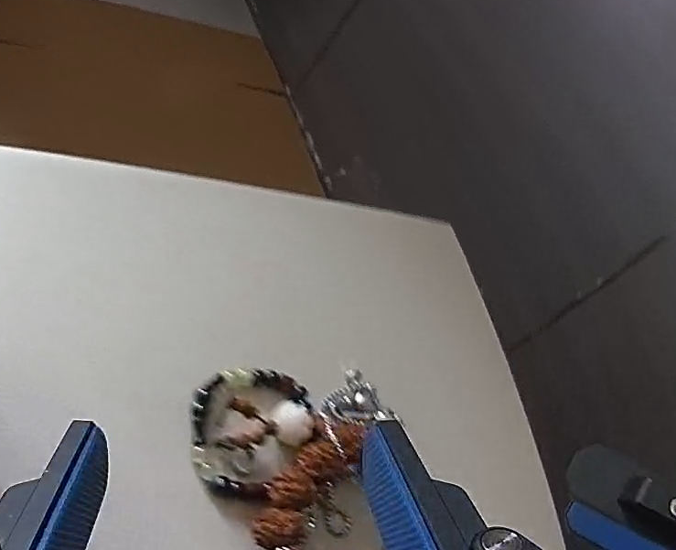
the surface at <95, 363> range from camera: 0.21 metres
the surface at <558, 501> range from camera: 0.65 metres
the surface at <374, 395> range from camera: 0.28 metres
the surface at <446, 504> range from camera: 0.09 metres
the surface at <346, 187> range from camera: 1.04 metres
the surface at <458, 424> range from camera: 0.31 metres
